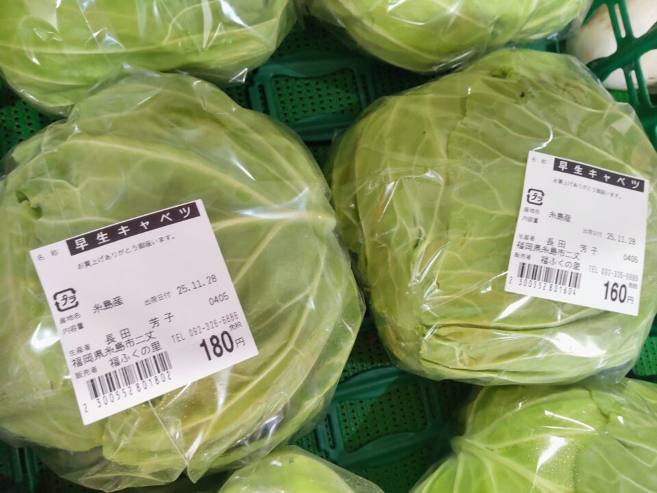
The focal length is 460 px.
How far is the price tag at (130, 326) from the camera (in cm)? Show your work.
Opposite edges: (60, 343), (234, 285)
True span ≈ 5.7 cm
Span in pixels = sqrt((234 - 60)^2 + (343 - 285)^2) = 183 px
Distance = focal length * true span / span in pixels = 460 * 5.7 / 183 = 14.3 cm
